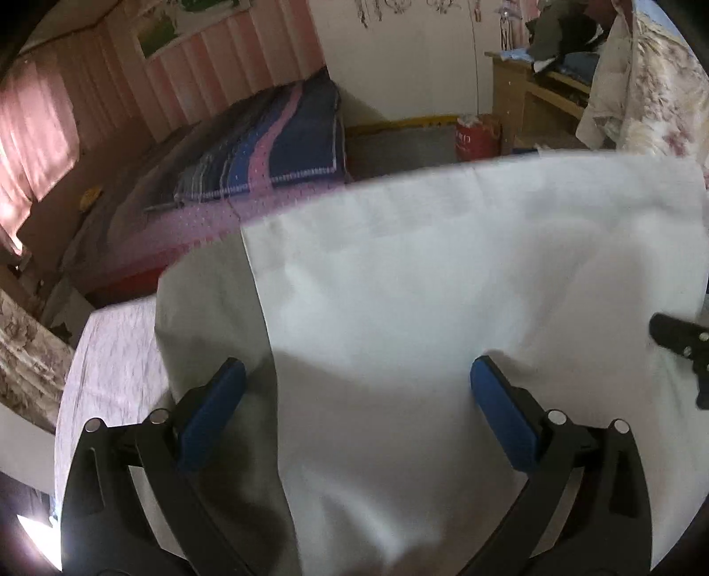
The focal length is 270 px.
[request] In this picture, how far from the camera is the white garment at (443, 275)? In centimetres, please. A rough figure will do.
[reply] Close to 12 centimetres.
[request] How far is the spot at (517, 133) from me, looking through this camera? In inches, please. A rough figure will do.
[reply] Somewhere near 48 inches.
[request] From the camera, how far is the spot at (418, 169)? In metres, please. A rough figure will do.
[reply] The depth is 1.56 metres.
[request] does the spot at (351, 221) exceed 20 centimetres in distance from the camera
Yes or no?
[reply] no
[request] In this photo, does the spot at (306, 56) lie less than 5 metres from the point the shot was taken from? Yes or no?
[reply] yes
